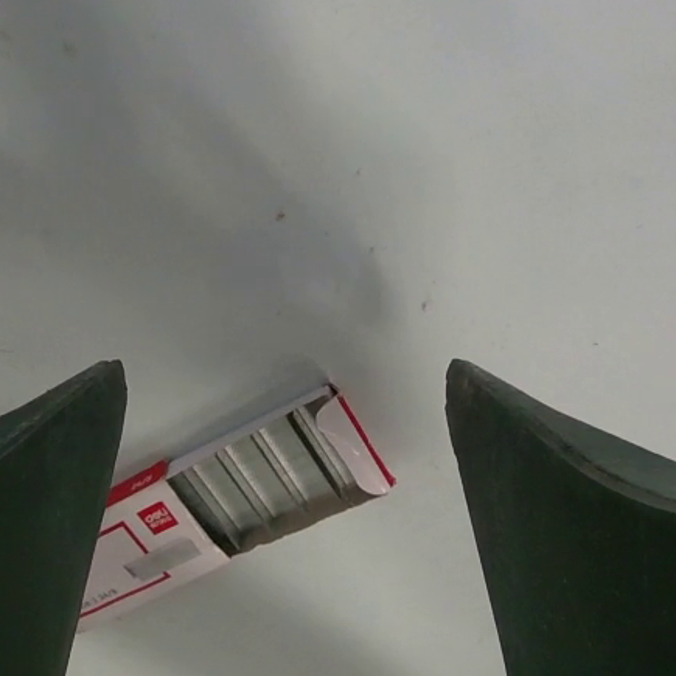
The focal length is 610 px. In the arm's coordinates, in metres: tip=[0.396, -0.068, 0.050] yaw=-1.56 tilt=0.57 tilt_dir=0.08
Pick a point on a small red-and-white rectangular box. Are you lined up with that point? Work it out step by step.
Small red-and-white rectangular box: at (235, 505)
Going straight down, the gripper lands at: (289, 334)
Error right in the picture ≈ -0.018 m
Error up in the picture ≈ -0.058 m
Picture right, in the arm's axes = (cos(yaw), sin(yaw)) = (cos(-1.56), sin(-1.56)) = (0.011, -1.000)
Picture up, in the arm's axes = (-sin(yaw), cos(yaw)) = (1.000, 0.011)
Move = error right · picture right + error up · picture up = -0.018 · (0.011, -1.000) + (-0.058) · (1.000, 0.011) = (-0.058, 0.017) m
New position = tip + move = (0.396, -0.068) + (-0.058, 0.017) = (0.338, -0.051) m
Distance to move = √((-0.058)² + 0.017²) = 0.060 m
Lined up (within 0.02 m)? 0.060 ≥ 0.02, so no
